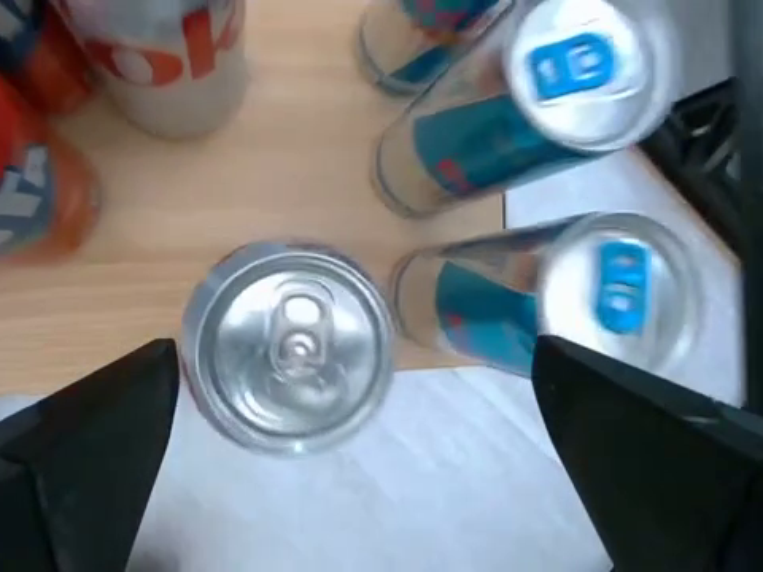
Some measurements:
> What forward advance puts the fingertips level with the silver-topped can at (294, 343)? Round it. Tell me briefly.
Still 2 cm.
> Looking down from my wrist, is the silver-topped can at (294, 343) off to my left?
Yep.
